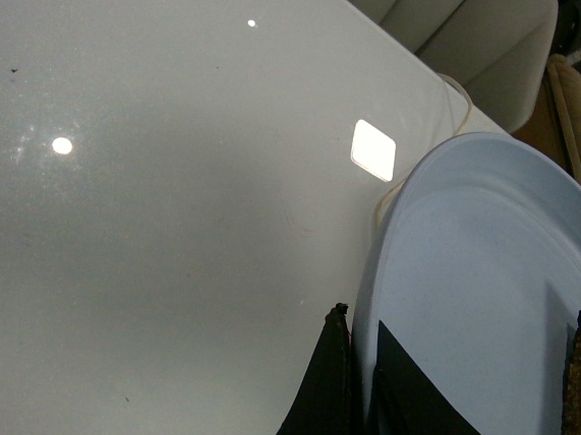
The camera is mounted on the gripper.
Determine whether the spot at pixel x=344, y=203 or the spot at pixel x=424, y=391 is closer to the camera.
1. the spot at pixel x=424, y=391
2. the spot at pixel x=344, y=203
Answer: 1
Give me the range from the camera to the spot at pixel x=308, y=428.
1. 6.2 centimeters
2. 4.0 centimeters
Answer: 1
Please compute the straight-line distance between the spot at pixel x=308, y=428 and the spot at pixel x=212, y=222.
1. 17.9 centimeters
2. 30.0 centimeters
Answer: 2
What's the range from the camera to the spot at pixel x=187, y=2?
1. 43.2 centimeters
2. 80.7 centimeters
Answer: 1
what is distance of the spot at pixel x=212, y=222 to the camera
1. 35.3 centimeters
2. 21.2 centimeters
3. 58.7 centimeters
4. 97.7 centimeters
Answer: 1
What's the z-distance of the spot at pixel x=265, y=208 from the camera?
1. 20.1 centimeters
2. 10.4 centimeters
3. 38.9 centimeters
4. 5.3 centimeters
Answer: 3
